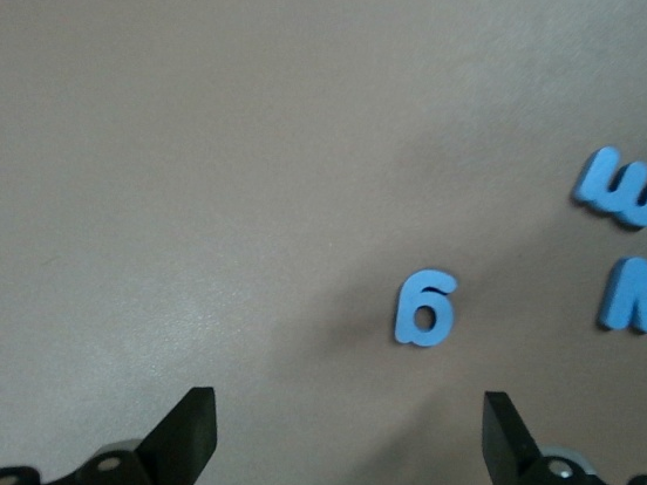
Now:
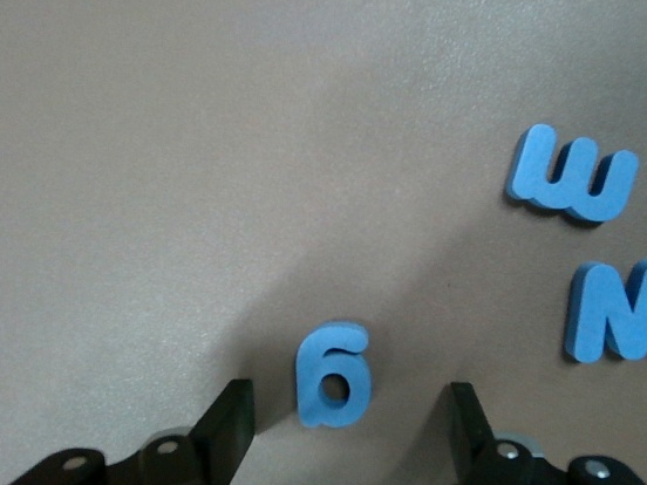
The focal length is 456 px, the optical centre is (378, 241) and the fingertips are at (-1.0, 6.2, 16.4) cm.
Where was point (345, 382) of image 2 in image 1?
[433, 314]
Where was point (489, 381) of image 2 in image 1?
[538, 334]
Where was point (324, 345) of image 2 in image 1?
[423, 283]
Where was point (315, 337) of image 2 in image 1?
[417, 277]
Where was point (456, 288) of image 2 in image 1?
[525, 260]
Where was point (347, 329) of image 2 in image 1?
[442, 275]
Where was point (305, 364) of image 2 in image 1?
[406, 295]
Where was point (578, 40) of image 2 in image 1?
[644, 91]
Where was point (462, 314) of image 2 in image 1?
[526, 279]
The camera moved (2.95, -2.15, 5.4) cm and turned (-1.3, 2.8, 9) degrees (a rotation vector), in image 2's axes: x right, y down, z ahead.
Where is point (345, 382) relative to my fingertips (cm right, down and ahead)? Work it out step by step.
Same point in image 1: (433, 314)
Lens distortion: small
With the camera's turn undone = (433, 314) rotated by (1.3, -2.8, -9) degrees = (420, 295)
Disparity in y = 295 - 382 = -87 px
Pixels from centre = 295 - 241 = 54 px
Depth = (focal length * move down - pixels from centre * move ahead) / disparity = (456 * (-2.15) - 54 * 5.4) / (-87) = (-980.4 - 291.6) / (-87) = -1272 / (-87) = 14.6 cm
Right of the camera = (x - centre x) * depth / focal length = (345 - 378) * 14.6 / 456 = -1.1 cm
Down from the camera = (y - centre y) * depth / focal length = (382 - 241) * 14.6 / 456 = 4.5 cm
Offset = (right, down, depth) - fingertips = (-1.1, 4.5, 14.6) - (-1.0, 6.2, 16.4) = (-0.1, -1.7, -1.8) cm
Would the fingertips close on that exact spot? no
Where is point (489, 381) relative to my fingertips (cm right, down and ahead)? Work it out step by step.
Same point in image 1: (538, 334)
Lens distortion: small
With the camera's turn undone = (538, 334) rotated by (1.3, -2.8, -9) degrees = (524, 298)
Disparity in y = 298 - 381 = -83 px
Pixels from centre = 298 - 241 = 57 px
Depth = (focal length * move down - pixels from centre * move ahead) / disparity = (456 * (-2.15) - 57 * 5.4) / (-83) = (-980.4 - 307.8) / (-83) = -1288.2 / (-83) = 15.5 cm
Right of the camera = (x - centre x) * depth / focal length = (489 - 378) * 15.5 / 456 = 3.8 cm
Down from the camera = (y - centre y) * depth / focal length = (381 - 241) * 15.5 / 456 = 4.8 cm
Offset = (right, down, depth) - fingertips = (3.8, 4.8, 15.5) - (-1.0, 6.2, 16.4) = (4.8, -1.4, -0.9) cm
Would the fingertips close on that exact spot? maybe
